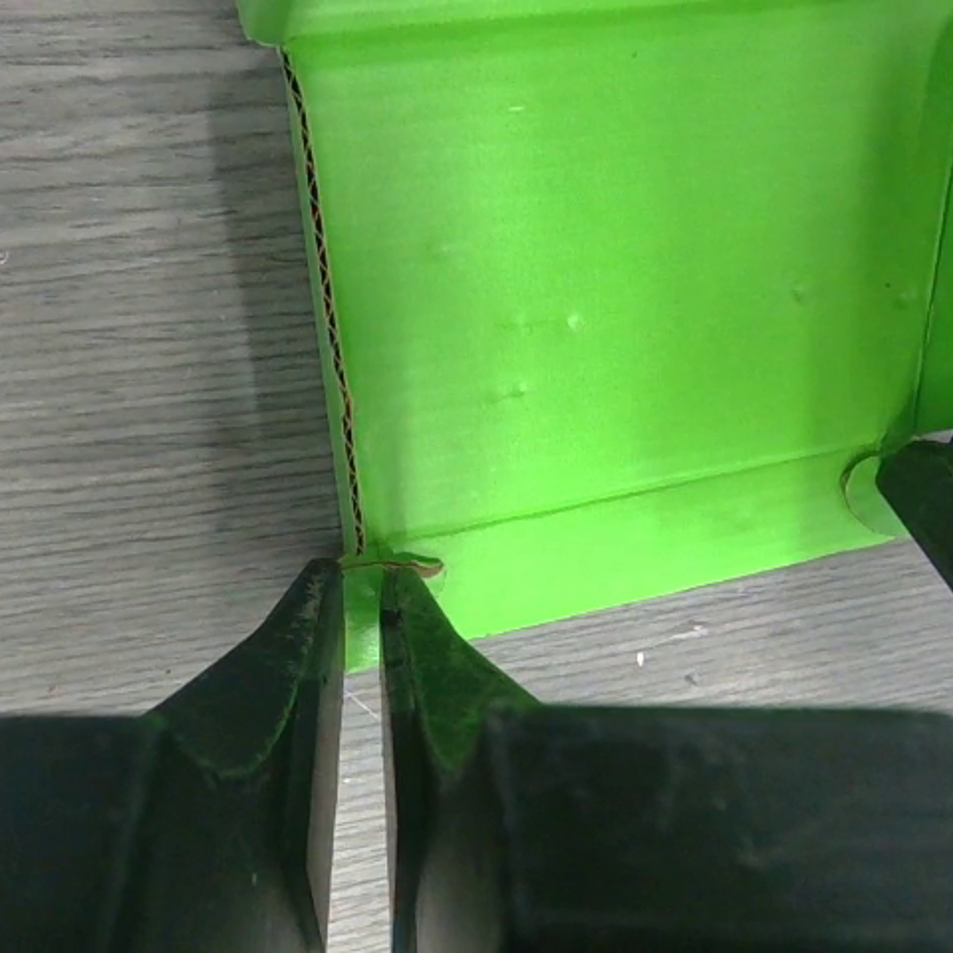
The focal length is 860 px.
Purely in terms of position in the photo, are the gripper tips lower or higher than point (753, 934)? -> The gripper tips are higher in the photo.
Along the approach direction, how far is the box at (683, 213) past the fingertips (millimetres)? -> About 42 mm, forward only.
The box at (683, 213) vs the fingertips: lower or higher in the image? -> The box at (683, 213) is higher in the image.
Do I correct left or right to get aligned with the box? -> Hmm, right.
